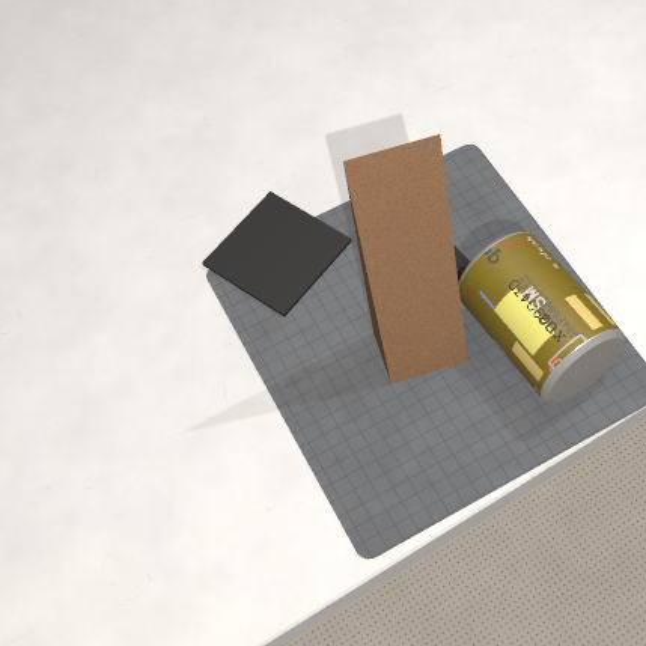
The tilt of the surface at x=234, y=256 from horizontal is 0°.
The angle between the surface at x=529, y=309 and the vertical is 65°.
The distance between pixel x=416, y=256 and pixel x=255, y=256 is 20 centimeters.
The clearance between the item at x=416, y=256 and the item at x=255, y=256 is 7 centimeters.
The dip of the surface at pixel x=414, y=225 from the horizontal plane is 77°.
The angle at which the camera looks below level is 59°.
